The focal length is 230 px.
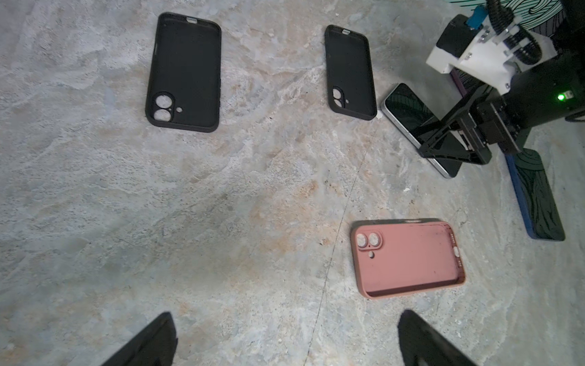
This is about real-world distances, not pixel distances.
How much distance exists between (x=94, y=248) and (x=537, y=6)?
37.97 inches

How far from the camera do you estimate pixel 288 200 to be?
262 mm

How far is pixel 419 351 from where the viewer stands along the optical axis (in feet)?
0.256

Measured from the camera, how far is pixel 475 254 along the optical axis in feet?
1.041

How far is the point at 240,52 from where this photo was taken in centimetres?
31.0

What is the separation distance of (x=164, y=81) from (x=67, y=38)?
0.107 m

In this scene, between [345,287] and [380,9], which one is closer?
[345,287]

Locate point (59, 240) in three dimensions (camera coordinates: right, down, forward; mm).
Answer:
(-199, 46, 188)

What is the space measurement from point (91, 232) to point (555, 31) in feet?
3.469

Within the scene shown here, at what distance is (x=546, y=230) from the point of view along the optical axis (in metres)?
0.363

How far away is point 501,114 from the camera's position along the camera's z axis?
255 mm

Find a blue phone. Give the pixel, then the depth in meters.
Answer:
[538,198], 0.381 meters

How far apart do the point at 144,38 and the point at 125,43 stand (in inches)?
0.83

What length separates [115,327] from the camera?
0.181 metres

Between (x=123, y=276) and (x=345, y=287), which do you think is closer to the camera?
(x=123, y=276)

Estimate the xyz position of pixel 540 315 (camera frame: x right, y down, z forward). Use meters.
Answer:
(0.336, 0.167, 0.316)

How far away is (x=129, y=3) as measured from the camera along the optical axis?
0.284 metres

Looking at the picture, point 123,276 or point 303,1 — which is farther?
point 303,1
